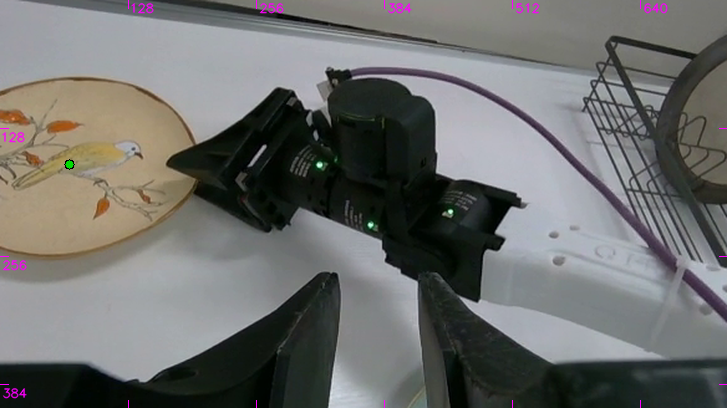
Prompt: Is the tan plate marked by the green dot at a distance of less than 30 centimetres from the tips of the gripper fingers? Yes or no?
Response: no

